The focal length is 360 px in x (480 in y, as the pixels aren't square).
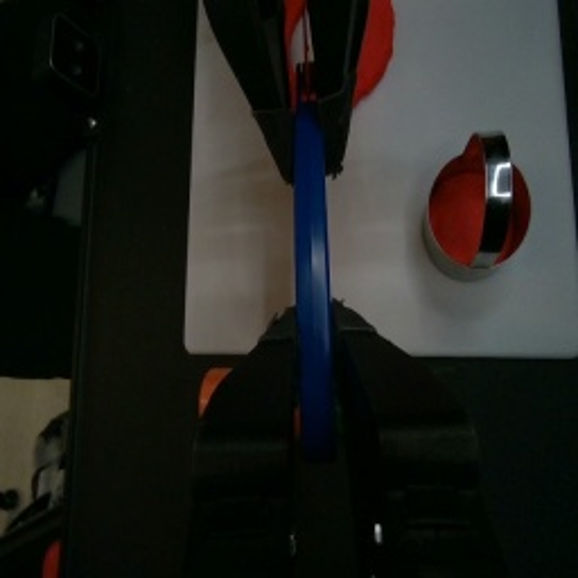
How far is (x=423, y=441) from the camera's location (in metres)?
0.072

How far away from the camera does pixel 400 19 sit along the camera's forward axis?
26.4 cm

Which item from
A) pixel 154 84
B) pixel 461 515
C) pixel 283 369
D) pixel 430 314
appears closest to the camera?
pixel 461 515

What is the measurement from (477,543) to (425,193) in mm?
206

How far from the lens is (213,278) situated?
0.277m

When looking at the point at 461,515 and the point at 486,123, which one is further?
the point at 486,123

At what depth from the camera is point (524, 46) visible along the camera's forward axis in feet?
0.786

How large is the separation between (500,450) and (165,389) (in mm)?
235

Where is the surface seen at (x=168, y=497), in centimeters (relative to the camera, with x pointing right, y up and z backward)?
(-9.2, -11.8, -26.3)

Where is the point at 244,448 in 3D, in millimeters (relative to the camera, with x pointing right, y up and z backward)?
(-9, -25, -72)

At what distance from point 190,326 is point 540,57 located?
0.286m

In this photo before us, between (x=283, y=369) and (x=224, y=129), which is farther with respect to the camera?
(x=224, y=129)

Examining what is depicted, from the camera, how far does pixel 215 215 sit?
28.4cm

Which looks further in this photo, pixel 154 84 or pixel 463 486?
pixel 154 84

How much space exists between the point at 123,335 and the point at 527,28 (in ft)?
1.132

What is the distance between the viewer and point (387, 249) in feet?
0.809

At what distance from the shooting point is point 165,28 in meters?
0.319

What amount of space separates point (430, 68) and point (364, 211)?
9.1 centimetres

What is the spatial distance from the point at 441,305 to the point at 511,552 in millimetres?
117

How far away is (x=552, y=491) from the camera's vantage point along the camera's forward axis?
0.211 m

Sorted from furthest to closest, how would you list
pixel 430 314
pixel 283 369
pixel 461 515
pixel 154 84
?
pixel 154 84 > pixel 430 314 > pixel 283 369 > pixel 461 515

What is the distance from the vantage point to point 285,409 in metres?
0.082

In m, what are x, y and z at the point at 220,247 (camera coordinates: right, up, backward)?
(-0.056, 0.024, -0.279)
